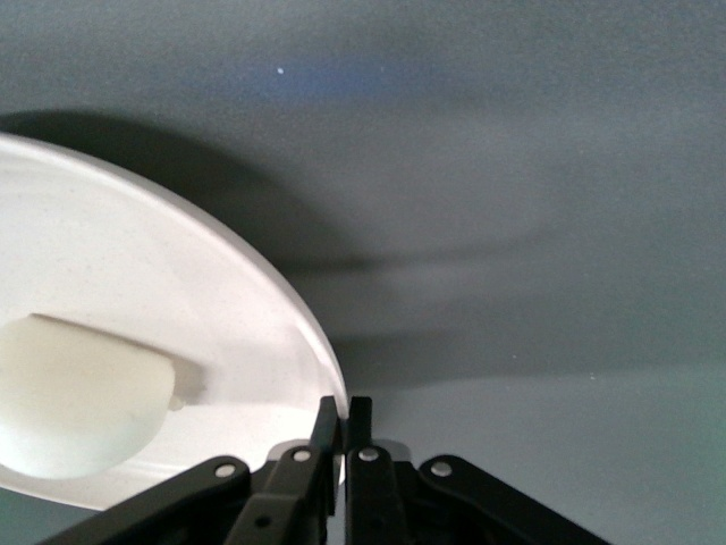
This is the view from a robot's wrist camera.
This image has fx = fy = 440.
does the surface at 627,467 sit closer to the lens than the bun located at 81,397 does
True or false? False
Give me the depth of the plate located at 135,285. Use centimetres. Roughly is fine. 15
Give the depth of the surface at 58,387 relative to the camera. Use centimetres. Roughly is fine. 16
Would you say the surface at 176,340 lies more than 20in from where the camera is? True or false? False
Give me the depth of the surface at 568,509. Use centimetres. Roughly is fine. 25
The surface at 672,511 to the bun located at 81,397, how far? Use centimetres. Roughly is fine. 31
